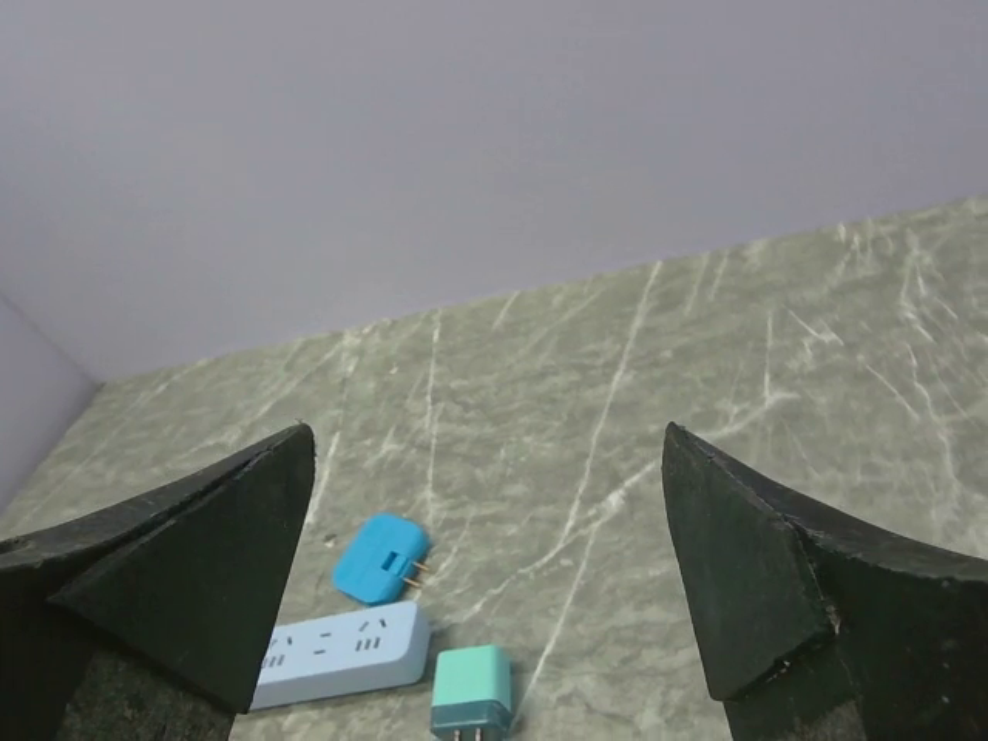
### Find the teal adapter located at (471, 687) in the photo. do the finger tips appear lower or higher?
Higher.

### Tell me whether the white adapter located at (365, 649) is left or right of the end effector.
left

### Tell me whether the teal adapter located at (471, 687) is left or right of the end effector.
left

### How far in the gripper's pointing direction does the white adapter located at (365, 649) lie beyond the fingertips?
2.4cm forward.

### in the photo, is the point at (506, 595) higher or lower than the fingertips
Lower.

